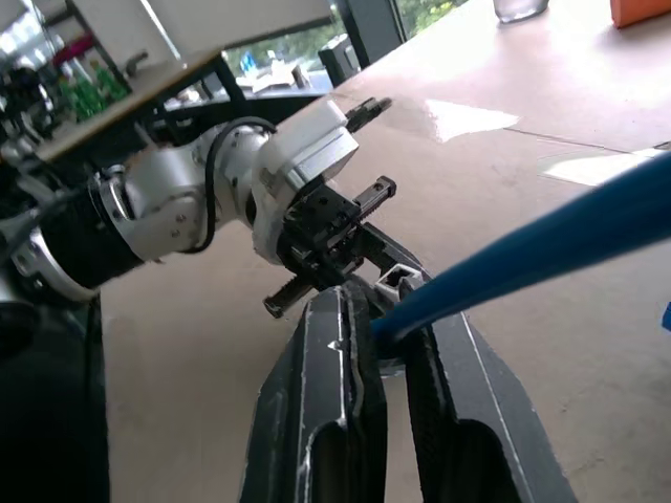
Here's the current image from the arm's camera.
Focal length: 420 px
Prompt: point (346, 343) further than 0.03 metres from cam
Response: yes

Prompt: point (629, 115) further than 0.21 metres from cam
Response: yes

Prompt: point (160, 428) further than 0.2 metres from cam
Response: yes

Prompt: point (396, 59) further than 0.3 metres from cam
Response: yes

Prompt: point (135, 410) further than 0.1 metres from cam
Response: yes

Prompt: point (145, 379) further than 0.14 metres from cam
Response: yes

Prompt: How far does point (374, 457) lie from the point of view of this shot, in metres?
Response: 0.063 metres

